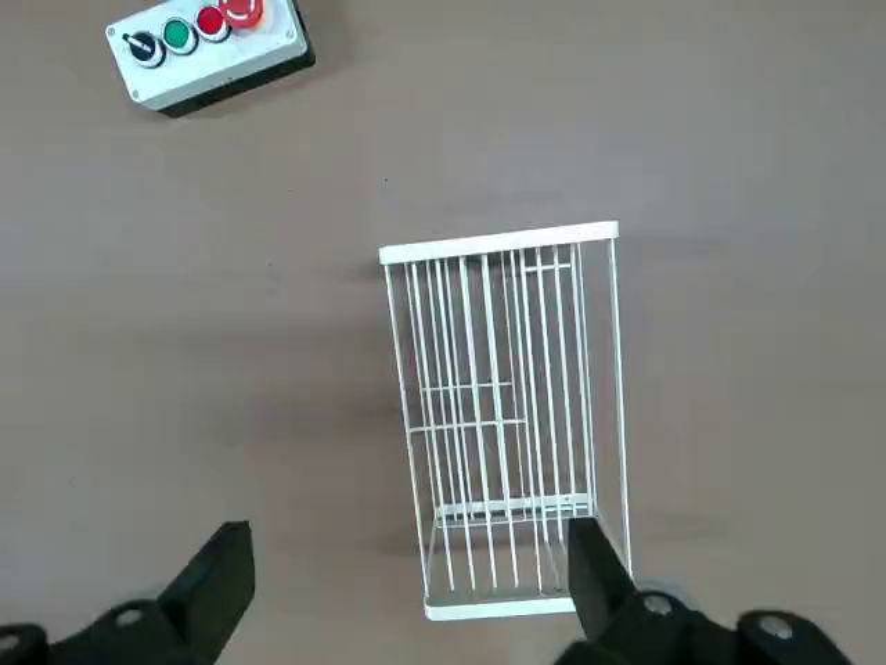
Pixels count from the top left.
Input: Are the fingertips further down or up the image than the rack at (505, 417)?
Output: Down.
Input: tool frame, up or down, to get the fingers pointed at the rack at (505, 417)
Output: Down.
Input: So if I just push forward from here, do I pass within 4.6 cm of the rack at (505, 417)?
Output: No.
